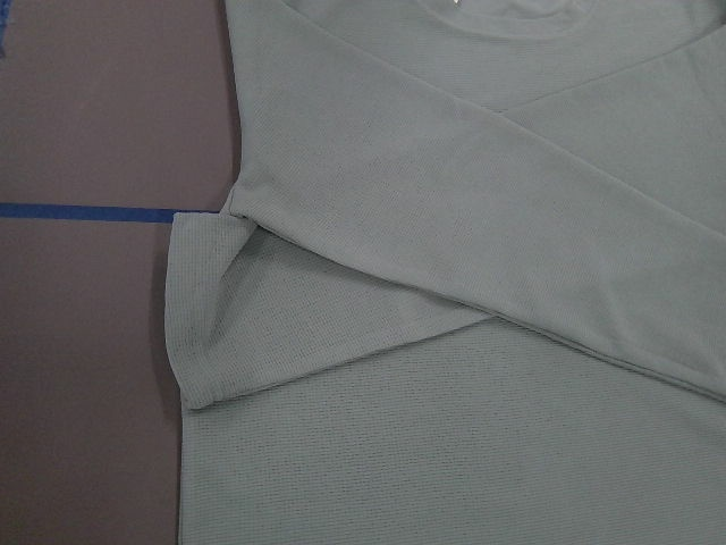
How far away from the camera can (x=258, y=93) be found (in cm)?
39.3

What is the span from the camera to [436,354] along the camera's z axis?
0.35 m

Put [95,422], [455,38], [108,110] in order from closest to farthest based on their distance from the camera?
[95,422], [108,110], [455,38]

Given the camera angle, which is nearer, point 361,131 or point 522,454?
point 522,454

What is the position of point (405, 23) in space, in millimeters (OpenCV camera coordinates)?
(35, -209, 437)

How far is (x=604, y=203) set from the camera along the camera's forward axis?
40.9cm

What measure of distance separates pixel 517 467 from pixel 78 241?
312 millimetres

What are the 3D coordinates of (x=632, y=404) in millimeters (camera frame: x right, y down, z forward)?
(182, 87, 357)

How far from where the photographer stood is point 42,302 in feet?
1.05

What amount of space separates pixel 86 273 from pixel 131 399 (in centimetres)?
8.5

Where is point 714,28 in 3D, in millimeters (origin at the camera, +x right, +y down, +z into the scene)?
(336, -236, 502)

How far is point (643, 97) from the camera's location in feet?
1.50

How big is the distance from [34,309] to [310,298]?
0.17m

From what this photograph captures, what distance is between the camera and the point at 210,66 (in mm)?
394

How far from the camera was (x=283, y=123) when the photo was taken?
0.39 meters

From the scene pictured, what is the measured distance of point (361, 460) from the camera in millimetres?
314

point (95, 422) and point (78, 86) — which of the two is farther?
point (78, 86)

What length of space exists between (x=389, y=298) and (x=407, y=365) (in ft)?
0.15

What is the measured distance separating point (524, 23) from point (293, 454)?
0.40m

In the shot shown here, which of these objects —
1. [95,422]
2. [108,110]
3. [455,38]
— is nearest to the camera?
[95,422]

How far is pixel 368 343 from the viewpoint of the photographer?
1.122 feet

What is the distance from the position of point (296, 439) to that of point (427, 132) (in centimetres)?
24.4

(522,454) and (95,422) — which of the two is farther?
(522,454)
